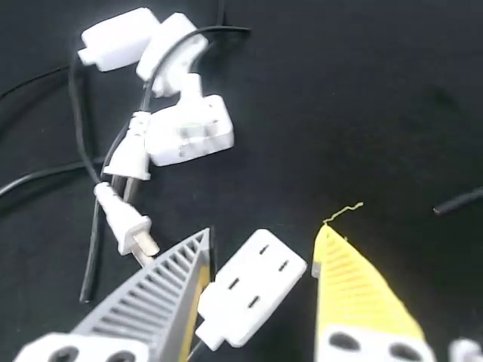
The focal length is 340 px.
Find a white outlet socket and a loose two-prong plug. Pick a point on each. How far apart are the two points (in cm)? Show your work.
White outlet socket: at (252, 298), depth ≈ 15.6 cm
Loose two-prong plug: at (124, 226), depth ≈ 17.2 cm
Gap across the image ≈ 7.0 cm
Depth gap = 17.2 − 15.6 = 1.6 cm
Distance = √(gap across the image² + depth gap²) = √(7.0² + 1.6²) = 7.2 cm
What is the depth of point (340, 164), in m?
0.211
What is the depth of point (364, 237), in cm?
19.0
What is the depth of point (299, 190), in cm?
20.2
